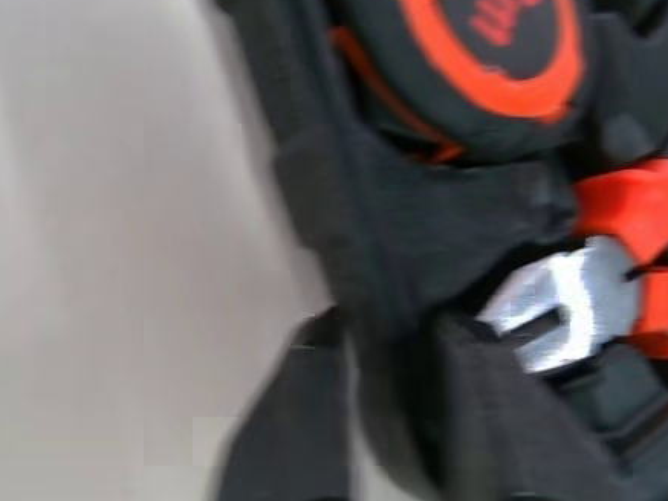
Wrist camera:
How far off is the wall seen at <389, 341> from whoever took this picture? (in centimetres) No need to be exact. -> The depth is 9cm.
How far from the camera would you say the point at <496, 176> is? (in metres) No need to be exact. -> Its depth is about 0.11m.
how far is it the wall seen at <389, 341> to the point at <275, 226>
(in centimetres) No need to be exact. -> Somewhere around 4cm.
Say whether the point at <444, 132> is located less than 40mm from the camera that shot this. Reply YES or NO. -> NO
